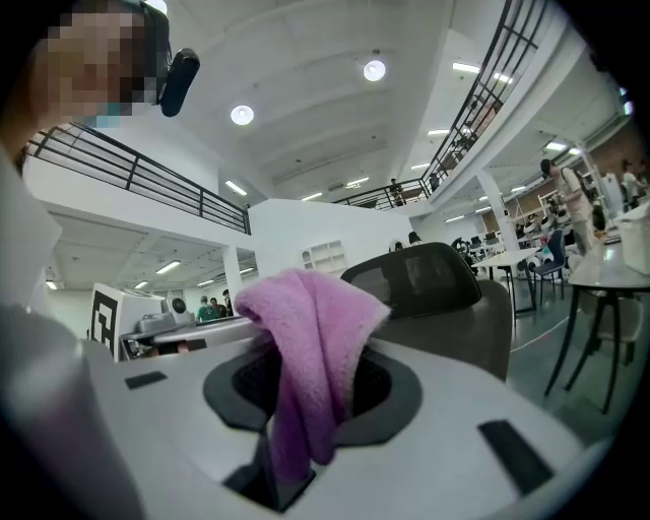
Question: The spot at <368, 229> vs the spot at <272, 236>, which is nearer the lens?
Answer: the spot at <368, 229>

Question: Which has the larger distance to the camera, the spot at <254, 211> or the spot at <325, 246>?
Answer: the spot at <254, 211>

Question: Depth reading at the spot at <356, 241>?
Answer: 3.20 metres

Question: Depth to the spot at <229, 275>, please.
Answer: 2.96 metres

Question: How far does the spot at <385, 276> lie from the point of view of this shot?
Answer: 0.34 metres

